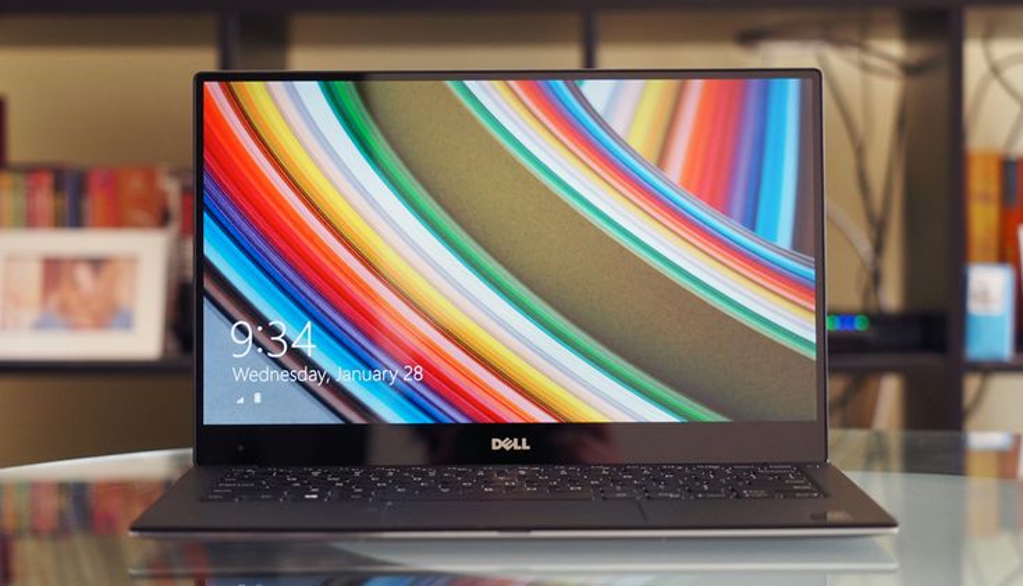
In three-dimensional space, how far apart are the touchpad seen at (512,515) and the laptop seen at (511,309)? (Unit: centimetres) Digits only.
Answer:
14.0
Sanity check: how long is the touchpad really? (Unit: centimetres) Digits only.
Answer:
10.7
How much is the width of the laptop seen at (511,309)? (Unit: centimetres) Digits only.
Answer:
29.9
